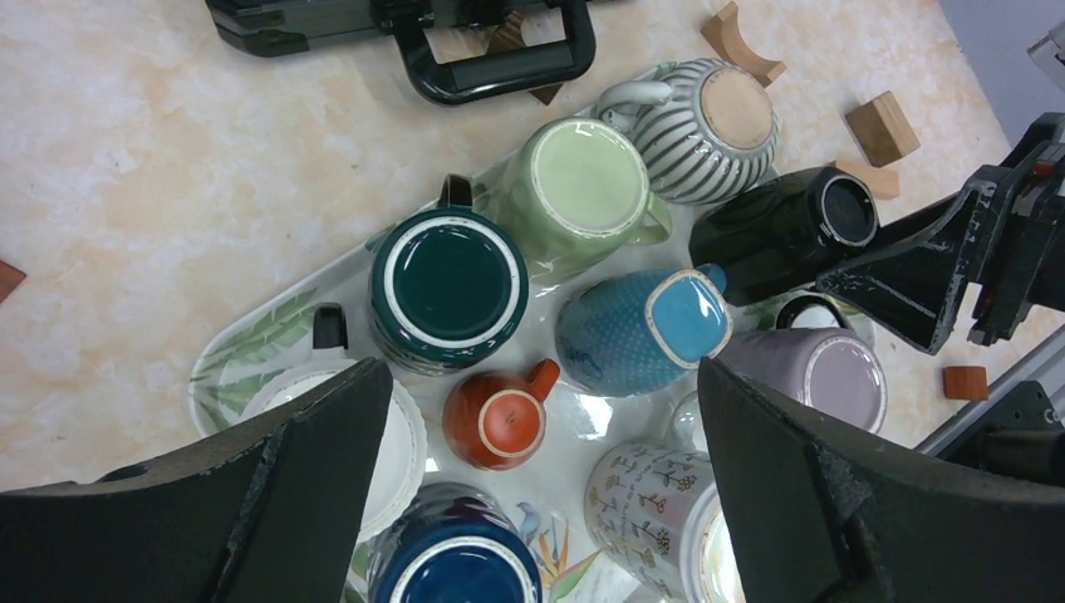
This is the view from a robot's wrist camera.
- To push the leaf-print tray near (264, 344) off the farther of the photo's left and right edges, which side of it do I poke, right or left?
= left
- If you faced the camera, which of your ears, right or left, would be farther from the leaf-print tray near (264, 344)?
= left
